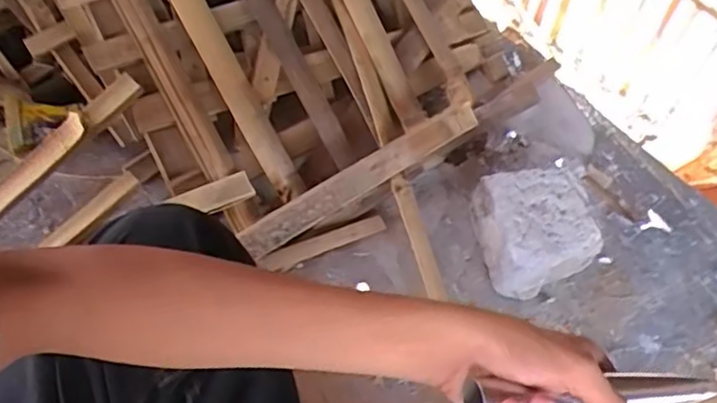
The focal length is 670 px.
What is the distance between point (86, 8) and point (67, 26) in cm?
4.7

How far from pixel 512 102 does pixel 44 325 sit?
0.627 m

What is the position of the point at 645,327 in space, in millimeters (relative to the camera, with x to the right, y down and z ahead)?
(325, 143, 758)

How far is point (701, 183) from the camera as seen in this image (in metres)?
1.449

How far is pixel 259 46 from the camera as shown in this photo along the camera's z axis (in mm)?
784

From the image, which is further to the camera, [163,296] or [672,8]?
[672,8]

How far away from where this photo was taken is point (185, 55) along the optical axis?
0.754 metres

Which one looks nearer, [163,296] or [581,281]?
[163,296]

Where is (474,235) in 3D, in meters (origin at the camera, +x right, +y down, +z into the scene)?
(0.136, 0.039, 0.782)

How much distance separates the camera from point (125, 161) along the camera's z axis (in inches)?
30.81

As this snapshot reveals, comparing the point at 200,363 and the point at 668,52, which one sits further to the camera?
the point at 668,52

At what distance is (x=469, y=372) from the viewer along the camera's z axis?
433mm

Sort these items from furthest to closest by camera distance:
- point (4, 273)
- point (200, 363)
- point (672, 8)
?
point (672, 8), point (200, 363), point (4, 273)

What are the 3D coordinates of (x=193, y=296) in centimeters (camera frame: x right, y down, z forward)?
(-10.5, 6.0, 42.5)

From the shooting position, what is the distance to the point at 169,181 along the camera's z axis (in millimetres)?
724

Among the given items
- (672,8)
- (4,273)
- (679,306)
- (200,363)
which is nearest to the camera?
(4,273)

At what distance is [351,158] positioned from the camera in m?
0.753

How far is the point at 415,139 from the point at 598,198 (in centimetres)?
27.3

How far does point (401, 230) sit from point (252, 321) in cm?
38.1

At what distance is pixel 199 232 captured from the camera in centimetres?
54.1

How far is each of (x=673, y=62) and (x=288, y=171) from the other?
1.276 metres

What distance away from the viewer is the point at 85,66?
780 mm

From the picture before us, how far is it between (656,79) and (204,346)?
1.597 meters
